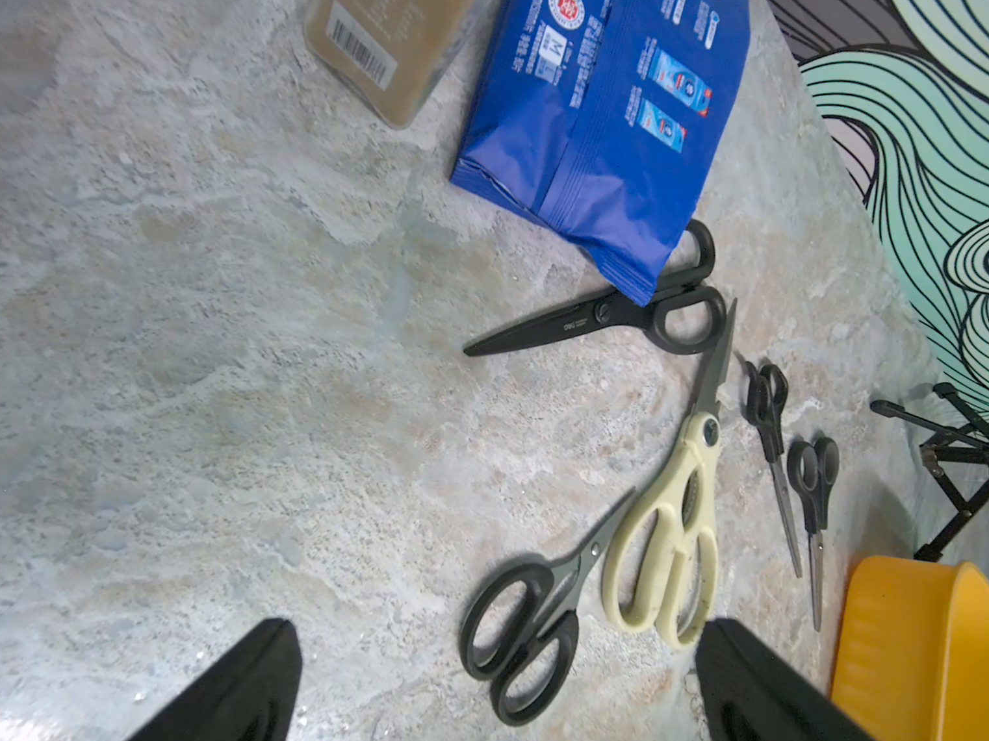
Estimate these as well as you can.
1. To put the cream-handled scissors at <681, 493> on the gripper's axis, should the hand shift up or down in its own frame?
In the gripper frame, pointing straight at the cream-handled scissors at <681, 493> requires the gripper to move down.
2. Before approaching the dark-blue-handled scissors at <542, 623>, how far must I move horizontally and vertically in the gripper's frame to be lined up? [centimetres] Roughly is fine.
The alignment correction needed for the dark-blue-handled scissors at <542, 623> in gripper coordinates is 2 centimetres to the right and 9 centimetres down.
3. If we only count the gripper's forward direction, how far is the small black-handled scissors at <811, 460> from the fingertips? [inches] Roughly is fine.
The small black-handled scissors at <811, 460>: 8 inches.
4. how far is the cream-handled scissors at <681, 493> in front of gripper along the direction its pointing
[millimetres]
Approx. 128 millimetres.
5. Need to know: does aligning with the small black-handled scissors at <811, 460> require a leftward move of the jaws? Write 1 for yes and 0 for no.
0
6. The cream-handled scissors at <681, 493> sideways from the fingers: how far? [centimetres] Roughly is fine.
Roughly 10 centimetres to the right for the cream-handled scissors at <681, 493>.
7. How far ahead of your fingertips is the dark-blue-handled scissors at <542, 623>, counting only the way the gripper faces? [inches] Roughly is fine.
Approx. 3 inches.
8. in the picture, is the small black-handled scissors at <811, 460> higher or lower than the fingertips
The small black-handled scissors at <811, 460> is higher in the picture.
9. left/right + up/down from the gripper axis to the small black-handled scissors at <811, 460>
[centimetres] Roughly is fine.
The alignment correction needed for the small black-handled scissors at <811, 460> in gripper coordinates is 24 centimetres to the right and 10 centimetres down.
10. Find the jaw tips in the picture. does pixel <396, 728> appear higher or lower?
Pixel <396, 728> is lower in the picture.
